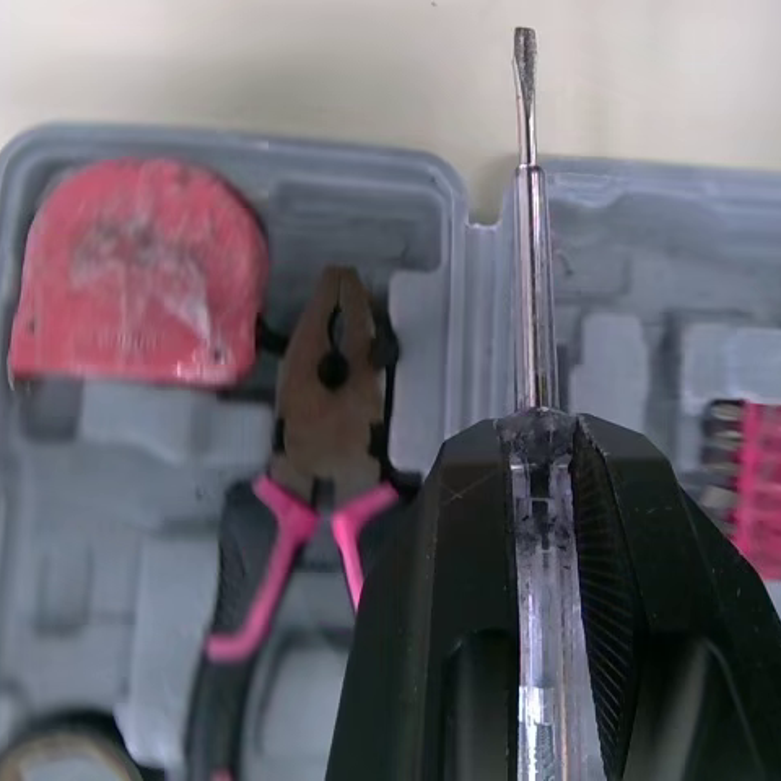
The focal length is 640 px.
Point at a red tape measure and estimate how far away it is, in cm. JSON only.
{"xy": [134, 269], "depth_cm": 15.6}
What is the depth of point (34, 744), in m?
0.152
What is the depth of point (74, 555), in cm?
15.8
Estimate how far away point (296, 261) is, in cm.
17.2
